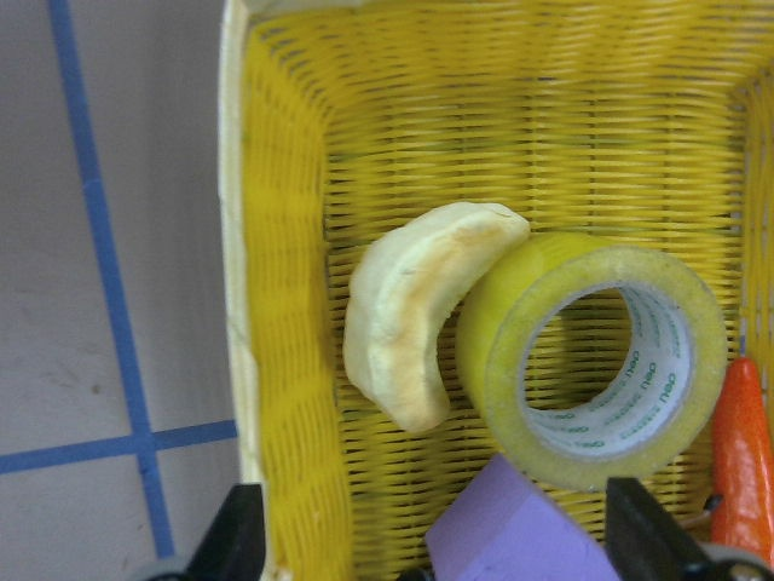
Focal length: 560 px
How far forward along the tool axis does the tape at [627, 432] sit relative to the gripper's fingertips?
about 10.3 cm
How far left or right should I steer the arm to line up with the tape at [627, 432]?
right by 9.9 cm
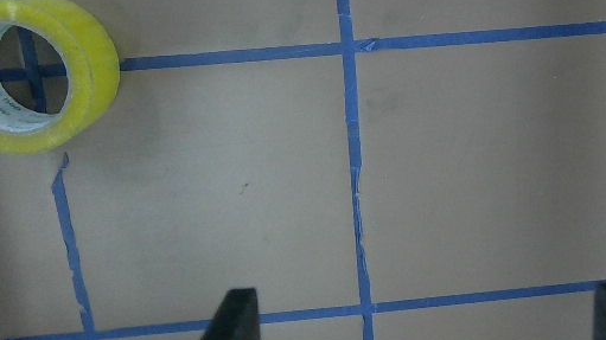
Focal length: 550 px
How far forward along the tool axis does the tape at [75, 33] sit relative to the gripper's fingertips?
about 23.2 cm
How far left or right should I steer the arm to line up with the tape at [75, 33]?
left by 22.6 cm
